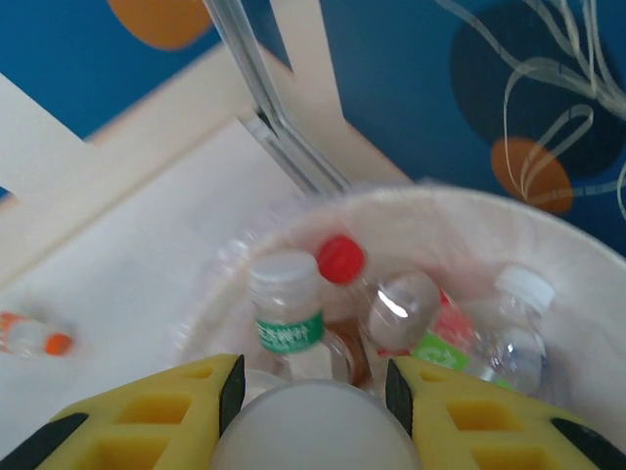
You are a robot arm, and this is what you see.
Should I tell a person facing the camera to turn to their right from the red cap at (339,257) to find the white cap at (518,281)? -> No
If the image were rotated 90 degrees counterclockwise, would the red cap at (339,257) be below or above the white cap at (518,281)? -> Below
